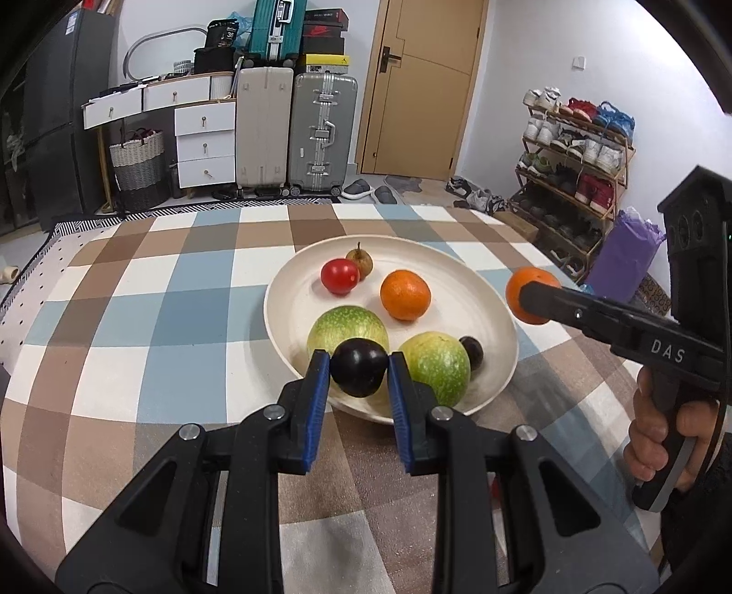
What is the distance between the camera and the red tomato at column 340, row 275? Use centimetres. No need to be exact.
23 cm
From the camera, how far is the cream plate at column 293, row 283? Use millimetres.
228 mm
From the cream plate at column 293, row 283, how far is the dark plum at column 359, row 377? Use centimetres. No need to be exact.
13 cm
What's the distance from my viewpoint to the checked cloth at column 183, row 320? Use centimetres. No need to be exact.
20 cm
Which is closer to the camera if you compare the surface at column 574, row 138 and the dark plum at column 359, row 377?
the dark plum at column 359, row 377
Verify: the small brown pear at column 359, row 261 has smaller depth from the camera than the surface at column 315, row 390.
no
